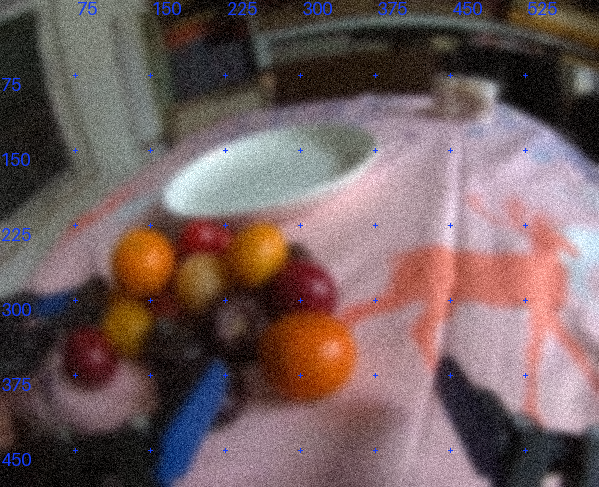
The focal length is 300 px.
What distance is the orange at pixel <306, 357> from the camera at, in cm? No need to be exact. 11 cm
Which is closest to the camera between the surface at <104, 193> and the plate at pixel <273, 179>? the plate at pixel <273, 179>
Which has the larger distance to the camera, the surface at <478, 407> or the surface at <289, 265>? the surface at <289, 265>
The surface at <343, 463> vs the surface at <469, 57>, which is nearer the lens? the surface at <343, 463>
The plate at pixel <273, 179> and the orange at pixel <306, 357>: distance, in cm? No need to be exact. 28 cm
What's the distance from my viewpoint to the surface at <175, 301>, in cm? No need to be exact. 19 cm
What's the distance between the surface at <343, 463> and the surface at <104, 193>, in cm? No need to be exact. 159 cm
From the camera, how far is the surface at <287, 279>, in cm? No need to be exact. 16 cm
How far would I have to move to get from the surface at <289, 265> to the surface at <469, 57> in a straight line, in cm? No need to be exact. 127 cm
